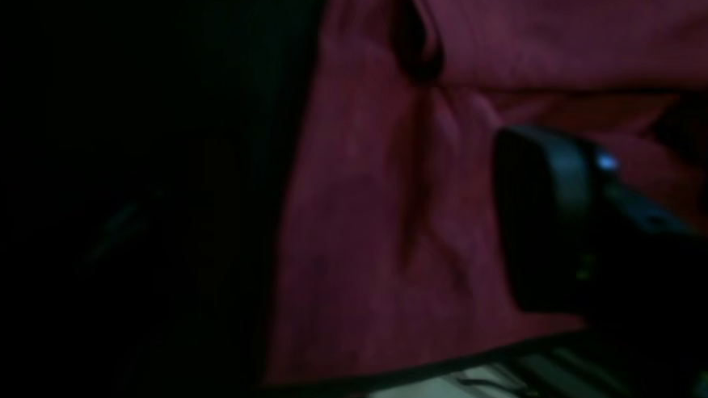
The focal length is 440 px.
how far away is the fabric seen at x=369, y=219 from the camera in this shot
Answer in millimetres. ~153 mm.
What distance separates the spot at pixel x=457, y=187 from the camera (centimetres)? ~16 cm.
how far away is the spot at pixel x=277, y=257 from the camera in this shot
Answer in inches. ~6 in.
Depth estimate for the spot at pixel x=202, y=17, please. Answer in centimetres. ~13 cm.
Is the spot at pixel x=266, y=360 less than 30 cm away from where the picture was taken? Yes.
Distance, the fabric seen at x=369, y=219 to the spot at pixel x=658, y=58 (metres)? ~0.17 m.
